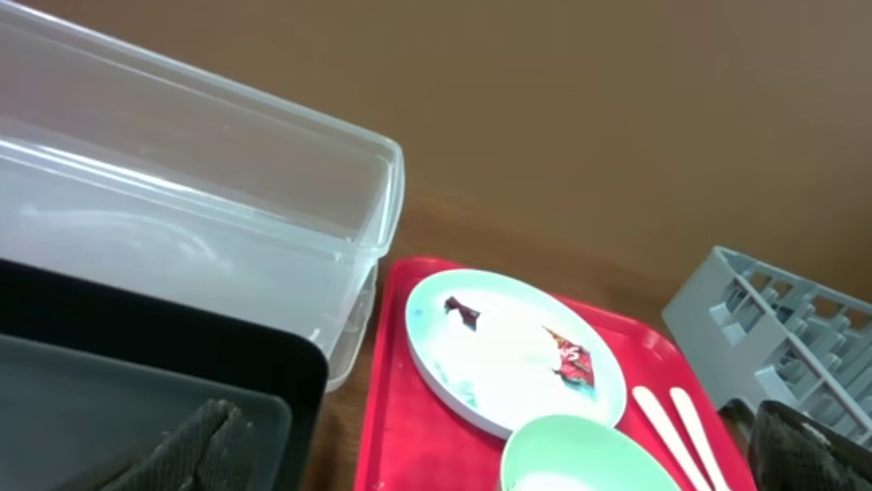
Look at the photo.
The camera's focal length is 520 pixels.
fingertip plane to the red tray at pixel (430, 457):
5.9in
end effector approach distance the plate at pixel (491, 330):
10.9in
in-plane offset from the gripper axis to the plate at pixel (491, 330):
left: 0.3in, down: 7.0in
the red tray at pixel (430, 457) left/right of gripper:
left
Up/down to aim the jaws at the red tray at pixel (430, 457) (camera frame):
down
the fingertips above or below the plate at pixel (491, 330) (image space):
below
